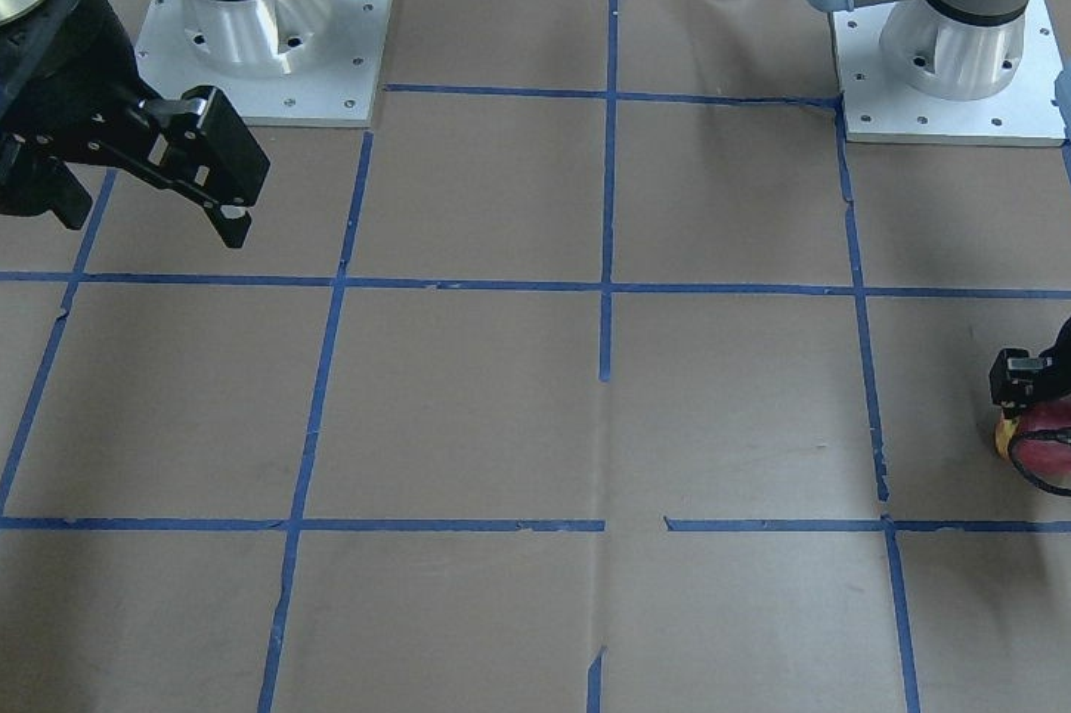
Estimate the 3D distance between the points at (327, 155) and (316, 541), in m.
0.41
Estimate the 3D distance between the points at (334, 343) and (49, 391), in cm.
24.1
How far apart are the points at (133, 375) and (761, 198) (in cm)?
60.3
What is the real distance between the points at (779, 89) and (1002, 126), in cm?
23.8
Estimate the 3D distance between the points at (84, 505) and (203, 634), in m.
0.15
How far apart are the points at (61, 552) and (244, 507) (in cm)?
14.4
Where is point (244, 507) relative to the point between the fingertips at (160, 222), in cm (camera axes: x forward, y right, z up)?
27.3, -7.0, -19.4
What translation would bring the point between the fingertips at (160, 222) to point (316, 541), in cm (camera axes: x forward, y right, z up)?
26.5, -0.8, -22.0
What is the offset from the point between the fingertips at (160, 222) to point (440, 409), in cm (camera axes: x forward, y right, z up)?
33.1, 7.7, -11.6
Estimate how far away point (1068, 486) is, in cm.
89.3
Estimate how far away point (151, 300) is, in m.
0.94
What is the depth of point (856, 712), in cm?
78.8
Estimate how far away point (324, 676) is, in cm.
78.4
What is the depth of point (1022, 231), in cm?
103.2
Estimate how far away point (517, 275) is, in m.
0.98
